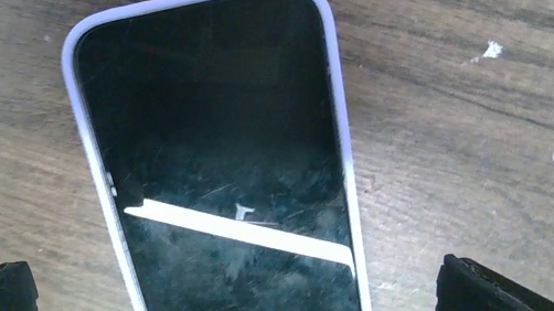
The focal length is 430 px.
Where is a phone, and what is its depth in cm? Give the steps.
Location: (219, 191)
Endpoints: (102, 212), (354, 178)
Span in the image = √((354 - 102)² + (212 - 178)²) = 254 px
Actual span ≈ 7.6 cm
Distance from the camera = focal length · actual span / span in the image = 430 · 7.6 / 254 = 12.9 cm
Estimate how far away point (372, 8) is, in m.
0.126
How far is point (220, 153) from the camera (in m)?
0.126
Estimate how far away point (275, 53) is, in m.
0.118
